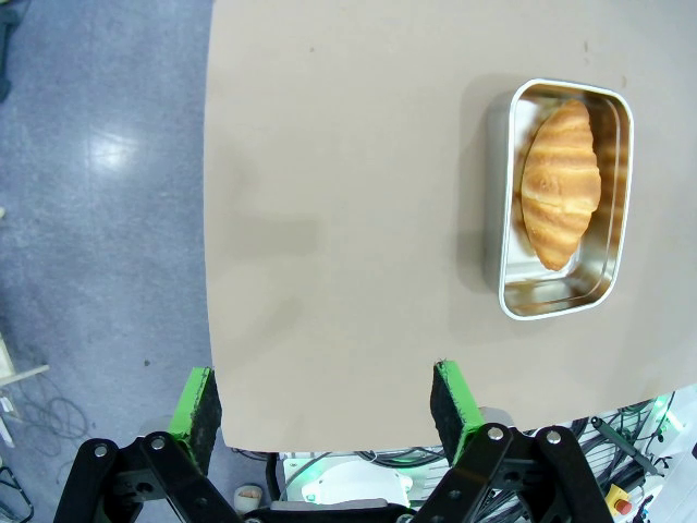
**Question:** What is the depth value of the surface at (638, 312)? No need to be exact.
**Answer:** 0.39m

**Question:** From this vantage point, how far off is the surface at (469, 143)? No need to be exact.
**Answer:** 0.30m

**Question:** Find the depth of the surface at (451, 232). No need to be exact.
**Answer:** 0.33m

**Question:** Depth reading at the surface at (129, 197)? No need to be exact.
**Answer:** 1.11m

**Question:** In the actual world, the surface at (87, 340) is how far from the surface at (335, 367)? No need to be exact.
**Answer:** 1.32m

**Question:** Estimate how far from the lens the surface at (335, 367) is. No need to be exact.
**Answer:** 0.36m

